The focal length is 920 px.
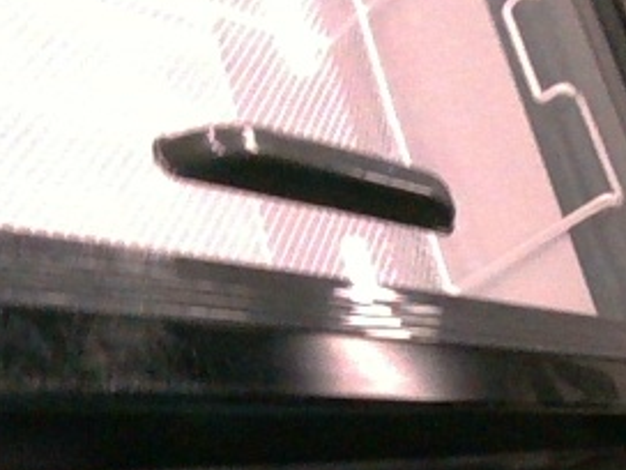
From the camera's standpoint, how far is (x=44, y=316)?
0.321 m

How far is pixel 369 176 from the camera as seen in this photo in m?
0.445

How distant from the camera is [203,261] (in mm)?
379

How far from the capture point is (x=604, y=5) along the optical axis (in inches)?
33.41

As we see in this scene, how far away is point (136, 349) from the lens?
0.337m

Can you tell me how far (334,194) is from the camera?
43.9cm

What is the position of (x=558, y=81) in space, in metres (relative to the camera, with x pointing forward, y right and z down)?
(0.784, 0.209, -0.130)

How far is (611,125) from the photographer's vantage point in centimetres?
75.9

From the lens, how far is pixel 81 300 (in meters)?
0.333

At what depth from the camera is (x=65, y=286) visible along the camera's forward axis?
0.333 meters
